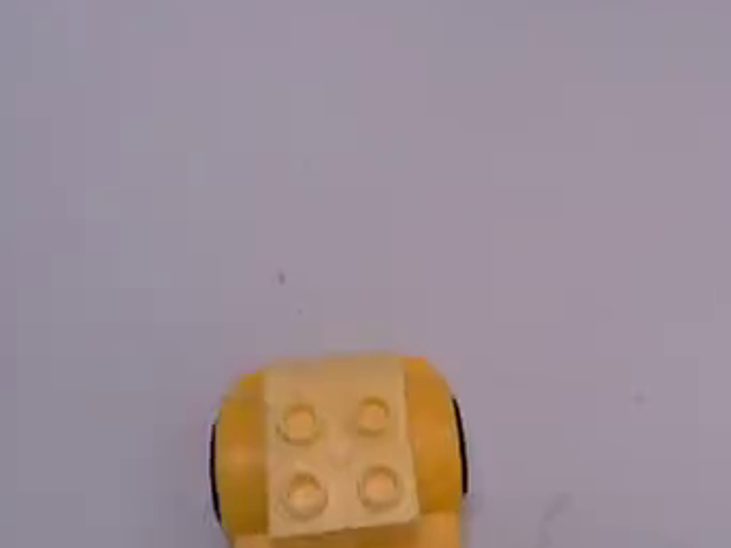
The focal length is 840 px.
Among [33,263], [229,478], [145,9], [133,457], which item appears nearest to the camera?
[229,478]

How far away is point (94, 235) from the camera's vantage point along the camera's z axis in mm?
259

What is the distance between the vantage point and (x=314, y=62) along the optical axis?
295mm

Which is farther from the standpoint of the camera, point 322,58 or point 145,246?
point 322,58

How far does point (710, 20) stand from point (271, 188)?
0.179m

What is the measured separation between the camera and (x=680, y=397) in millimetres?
228

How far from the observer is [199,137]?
0.911 feet

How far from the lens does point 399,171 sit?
27.0cm

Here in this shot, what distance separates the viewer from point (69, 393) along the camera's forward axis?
0.762ft

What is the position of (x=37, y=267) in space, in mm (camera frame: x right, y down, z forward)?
(-94, -2, 253)

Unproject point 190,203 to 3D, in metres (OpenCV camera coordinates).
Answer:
(-0.053, -0.021, 0.264)

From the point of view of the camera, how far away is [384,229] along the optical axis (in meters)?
0.259

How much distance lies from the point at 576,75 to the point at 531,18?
0.032 metres

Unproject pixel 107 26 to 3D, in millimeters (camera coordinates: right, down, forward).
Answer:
(-88, -86, 304)

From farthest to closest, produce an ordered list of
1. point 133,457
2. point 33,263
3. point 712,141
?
1. point 712,141
2. point 33,263
3. point 133,457

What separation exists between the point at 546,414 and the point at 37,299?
0.147 meters

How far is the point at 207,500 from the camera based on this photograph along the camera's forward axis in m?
0.216

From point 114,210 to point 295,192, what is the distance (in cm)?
5.4

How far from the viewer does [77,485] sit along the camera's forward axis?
219 millimetres

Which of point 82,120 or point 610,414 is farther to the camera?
point 82,120

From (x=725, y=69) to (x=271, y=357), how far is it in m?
0.194

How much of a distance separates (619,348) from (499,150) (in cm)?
7.9

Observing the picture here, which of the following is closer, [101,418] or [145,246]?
[101,418]
